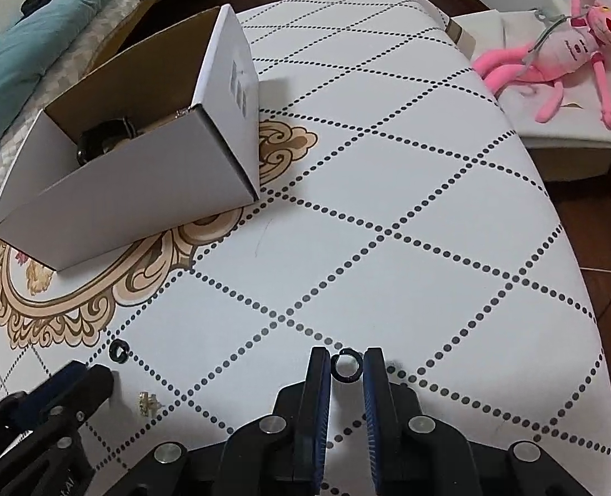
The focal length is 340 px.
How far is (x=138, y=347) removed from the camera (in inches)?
6.45

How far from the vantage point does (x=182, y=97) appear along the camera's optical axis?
23.4cm

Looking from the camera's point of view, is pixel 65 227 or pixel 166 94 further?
pixel 166 94

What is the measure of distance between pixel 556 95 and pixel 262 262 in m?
0.636

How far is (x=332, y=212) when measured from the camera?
6.59 inches

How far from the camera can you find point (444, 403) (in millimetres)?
117

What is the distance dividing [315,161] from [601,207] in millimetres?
707

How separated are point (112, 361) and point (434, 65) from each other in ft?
0.899

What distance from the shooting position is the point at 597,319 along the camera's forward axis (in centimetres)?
44.8

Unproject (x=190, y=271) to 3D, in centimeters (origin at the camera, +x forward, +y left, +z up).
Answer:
(17.5, 6.1, -1.2)

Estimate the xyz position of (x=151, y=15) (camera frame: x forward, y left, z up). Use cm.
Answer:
(157.1, 97.5, 140.8)

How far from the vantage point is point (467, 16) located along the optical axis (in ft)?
1.910

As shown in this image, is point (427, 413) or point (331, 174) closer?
point (427, 413)

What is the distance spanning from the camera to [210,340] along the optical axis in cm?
15.5

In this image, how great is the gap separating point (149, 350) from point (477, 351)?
0.517 feet

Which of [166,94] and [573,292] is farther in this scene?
[166,94]

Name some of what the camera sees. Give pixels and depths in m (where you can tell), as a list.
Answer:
- black ring [347,365]
- box [138,193]: 0.159 m
- pink plush toy [565,49]: 0.415 m

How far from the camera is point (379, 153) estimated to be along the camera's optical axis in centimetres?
17.6
